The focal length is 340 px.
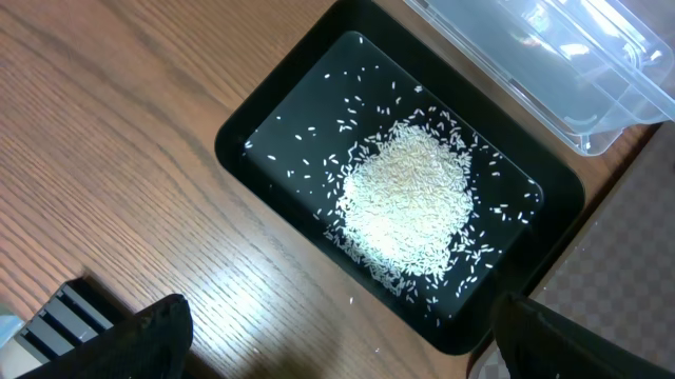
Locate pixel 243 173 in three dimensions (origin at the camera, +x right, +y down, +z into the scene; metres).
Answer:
(-0.088, -0.016, 0.309)

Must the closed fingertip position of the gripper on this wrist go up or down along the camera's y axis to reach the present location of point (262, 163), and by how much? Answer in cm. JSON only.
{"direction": "up", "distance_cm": 5.8}

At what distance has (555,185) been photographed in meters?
0.31

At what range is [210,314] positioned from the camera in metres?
0.30

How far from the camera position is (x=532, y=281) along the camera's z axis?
31.3 centimetres

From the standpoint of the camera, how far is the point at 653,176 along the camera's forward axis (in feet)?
1.07

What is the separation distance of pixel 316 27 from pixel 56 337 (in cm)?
33.0

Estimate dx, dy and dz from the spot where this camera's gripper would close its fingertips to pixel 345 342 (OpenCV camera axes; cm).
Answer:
(0.6, 10.2, 20.9)

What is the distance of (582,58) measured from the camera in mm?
252

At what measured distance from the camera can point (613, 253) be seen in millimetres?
318

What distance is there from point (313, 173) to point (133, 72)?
0.19 metres

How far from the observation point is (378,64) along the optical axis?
1.059ft

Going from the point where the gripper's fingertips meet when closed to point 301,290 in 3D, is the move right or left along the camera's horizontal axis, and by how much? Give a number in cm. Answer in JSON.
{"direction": "left", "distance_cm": 3.4}

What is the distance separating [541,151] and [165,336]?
0.31 m

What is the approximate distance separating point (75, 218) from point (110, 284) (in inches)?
2.64

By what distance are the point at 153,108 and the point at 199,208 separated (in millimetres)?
102

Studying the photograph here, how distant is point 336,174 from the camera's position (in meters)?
0.31

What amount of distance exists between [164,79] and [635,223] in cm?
46.3

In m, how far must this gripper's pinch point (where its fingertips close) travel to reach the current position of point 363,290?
0.22

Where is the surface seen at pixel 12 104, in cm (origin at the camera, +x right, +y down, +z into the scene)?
(-29.7, -7.8, 30.7)

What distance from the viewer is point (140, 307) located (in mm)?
299

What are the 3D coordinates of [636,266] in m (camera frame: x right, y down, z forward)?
(0.278, 0.072, 0.318)
